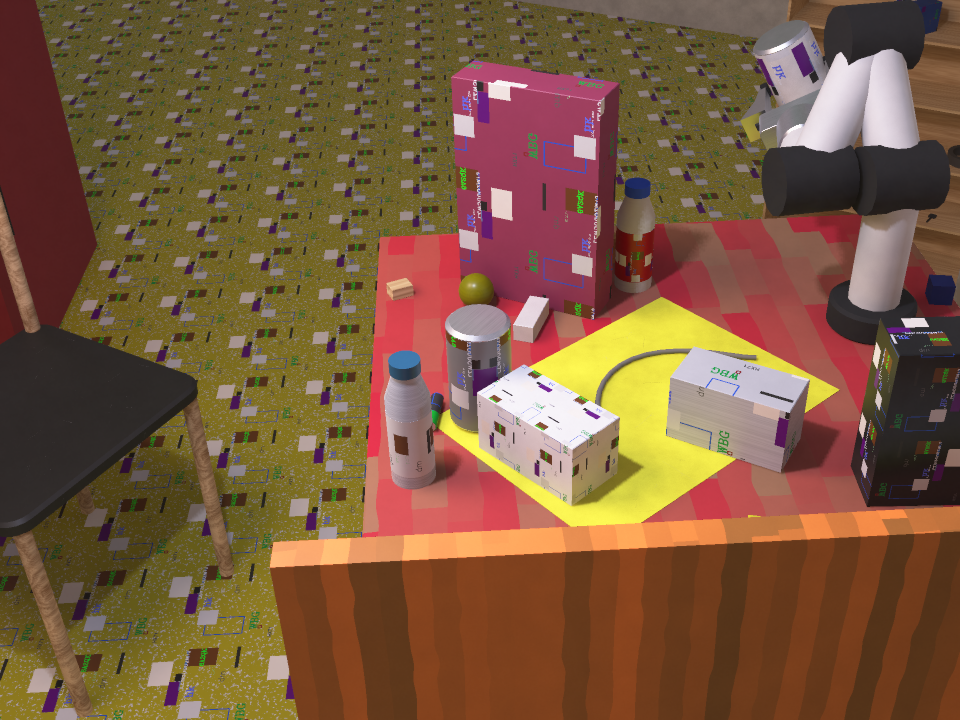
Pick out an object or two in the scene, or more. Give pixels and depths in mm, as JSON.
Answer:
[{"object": "bottle", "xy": [635, 238], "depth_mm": 1378}, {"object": "box", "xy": [548, 433], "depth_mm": 1089}]

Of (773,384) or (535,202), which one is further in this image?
(535,202)

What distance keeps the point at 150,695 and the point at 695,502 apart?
130.3 centimetres

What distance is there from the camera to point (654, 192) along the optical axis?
11.660 feet

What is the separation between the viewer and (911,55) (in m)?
1.242

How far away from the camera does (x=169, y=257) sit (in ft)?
10.884

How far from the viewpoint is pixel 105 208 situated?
11.746 ft

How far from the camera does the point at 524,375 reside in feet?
3.824

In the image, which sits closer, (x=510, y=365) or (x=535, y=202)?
(x=510, y=365)

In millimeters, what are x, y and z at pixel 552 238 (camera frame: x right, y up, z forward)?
(84, 141, 1339)

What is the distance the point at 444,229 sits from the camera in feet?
11.164

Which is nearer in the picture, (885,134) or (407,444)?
(407,444)

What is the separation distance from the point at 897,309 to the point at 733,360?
0.873 feet

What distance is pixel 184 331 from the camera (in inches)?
118.04

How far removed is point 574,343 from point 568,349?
14 millimetres

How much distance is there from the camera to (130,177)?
147.79 inches

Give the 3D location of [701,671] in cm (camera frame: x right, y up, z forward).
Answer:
(13.5, -18.9, 70.3)

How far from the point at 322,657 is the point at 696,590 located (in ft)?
0.727
